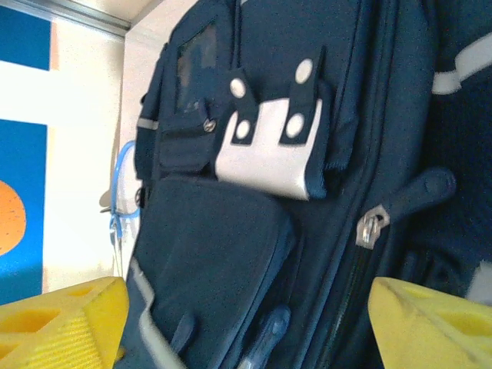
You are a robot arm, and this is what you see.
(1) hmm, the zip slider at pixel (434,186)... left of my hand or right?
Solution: right
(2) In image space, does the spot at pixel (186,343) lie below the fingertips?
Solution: yes
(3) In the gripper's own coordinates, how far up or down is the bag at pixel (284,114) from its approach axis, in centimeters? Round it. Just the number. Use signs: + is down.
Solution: -3
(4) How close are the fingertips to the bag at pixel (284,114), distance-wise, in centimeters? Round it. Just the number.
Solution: 11
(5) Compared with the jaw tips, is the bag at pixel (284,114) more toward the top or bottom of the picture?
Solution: top
